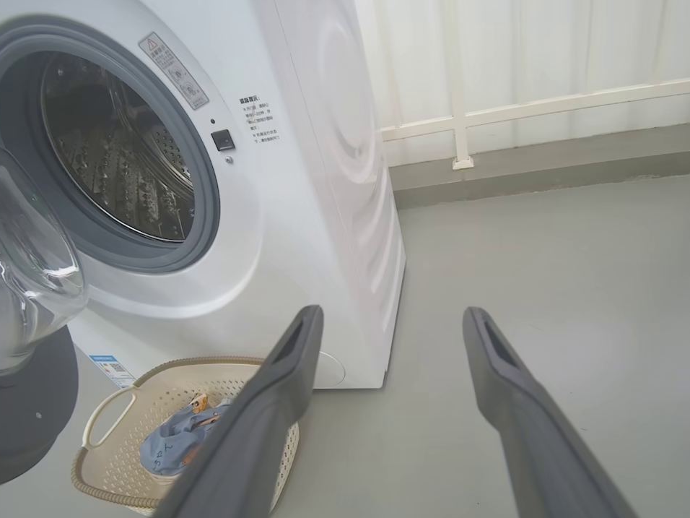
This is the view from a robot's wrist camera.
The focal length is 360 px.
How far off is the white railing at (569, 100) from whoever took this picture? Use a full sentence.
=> The white railing at (569, 100) has a depth from the camera of 111.0cm.
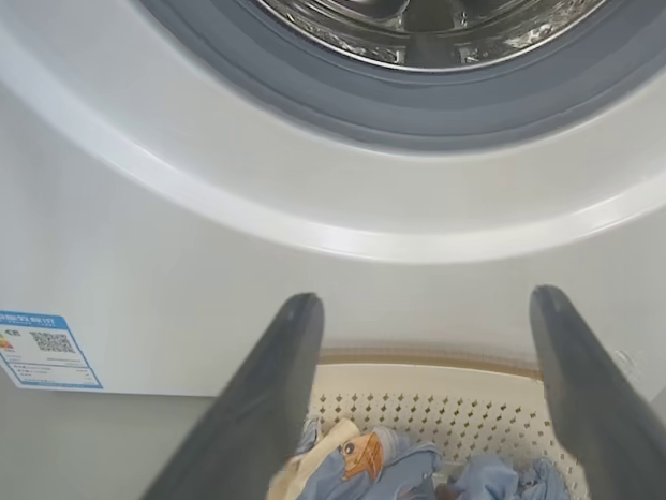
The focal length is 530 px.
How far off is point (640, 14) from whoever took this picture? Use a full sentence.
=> Point (640, 14) has a depth from the camera of 25.5cm.
